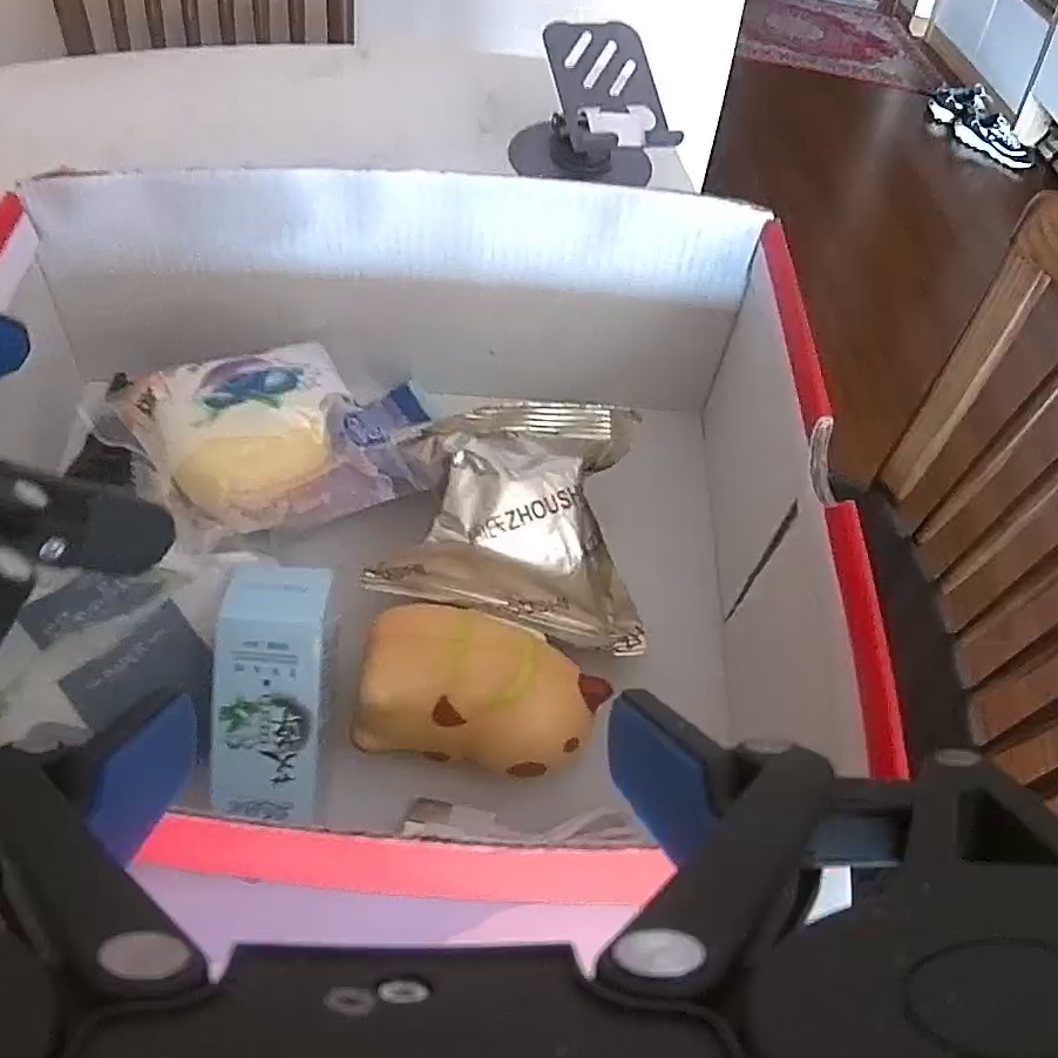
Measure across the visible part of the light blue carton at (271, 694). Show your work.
Actual size ≈ 3.1 cm
Endpoints: (211, 691), (326, 697)
Apparent size = √((326 - 211)² + (697 - 691)²) = 115 px
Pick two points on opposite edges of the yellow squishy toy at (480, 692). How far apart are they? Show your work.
Actual size ≈ 4.3 cm
Endpoints: (467, 765), (494, 616)
Apparent size = √((494 - 467)² + (765 - 616)²) = 151 px
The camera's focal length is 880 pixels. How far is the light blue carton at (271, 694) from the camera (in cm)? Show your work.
Distance = focal length · actual size / apparent size = 880 · 3.1 / 115 = 23.7 cm
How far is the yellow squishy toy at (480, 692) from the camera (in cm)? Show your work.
Distance = focal length · actual size / apparent size = 880 · 4.3 / 151 = 25.1 cm
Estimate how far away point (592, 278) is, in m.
0.29
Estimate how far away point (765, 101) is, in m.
1.78
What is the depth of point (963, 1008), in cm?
4.5
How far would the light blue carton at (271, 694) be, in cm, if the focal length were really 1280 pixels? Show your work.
Distance = focal length · actual size / apparent size = 1280 · 3.1 / 115 = 34.5 cm
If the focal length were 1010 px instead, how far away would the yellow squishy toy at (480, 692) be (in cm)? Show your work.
Distance = focal length · actual size / apparent size = 1010 · 4.3 / 151 = 28.8 cm
